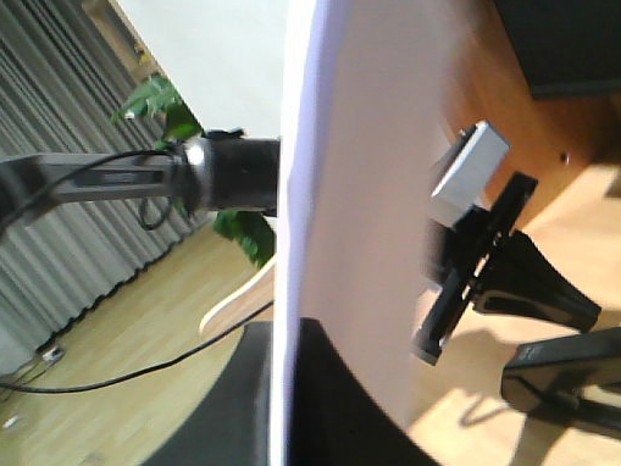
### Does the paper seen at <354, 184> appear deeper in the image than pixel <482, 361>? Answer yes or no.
no

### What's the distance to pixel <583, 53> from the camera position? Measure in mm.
approximately 555 millimetres

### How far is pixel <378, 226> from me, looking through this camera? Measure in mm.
approximately 144 millimetres

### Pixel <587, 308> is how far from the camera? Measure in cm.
approximately 41 centimetres

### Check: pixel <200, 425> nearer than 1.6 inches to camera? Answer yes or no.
no

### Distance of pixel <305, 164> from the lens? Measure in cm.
approximately 10 centimetres

